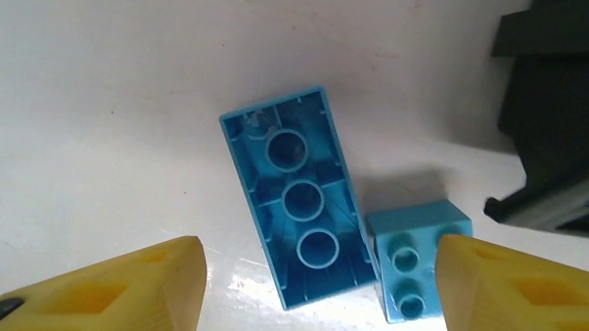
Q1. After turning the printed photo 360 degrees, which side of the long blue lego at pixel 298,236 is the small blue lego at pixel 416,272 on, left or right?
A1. Right

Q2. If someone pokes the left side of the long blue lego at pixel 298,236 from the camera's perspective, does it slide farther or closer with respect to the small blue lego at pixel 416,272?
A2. Closer

